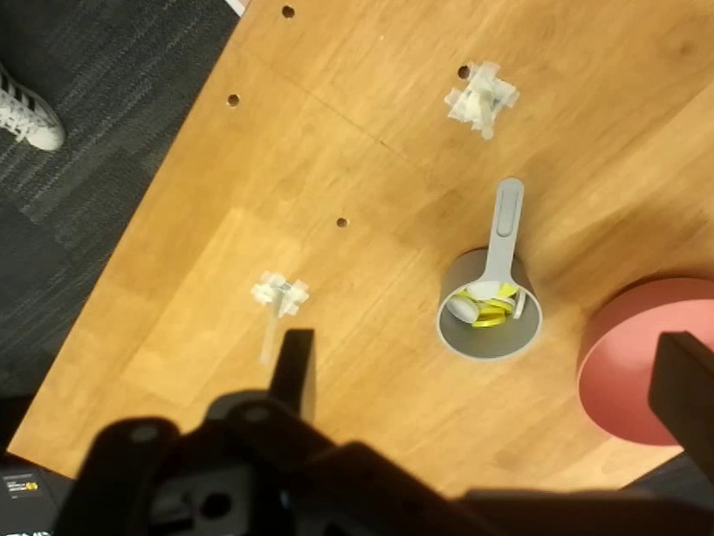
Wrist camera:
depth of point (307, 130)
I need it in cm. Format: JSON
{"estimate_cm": 49.6}
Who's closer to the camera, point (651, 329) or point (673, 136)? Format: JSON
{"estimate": "point (673, 136)"}
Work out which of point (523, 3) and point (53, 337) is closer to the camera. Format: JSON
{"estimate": "point (523, 3)"}
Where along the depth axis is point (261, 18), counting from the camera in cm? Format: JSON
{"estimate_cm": 45.2}
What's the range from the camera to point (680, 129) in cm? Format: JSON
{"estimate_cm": 46.8}
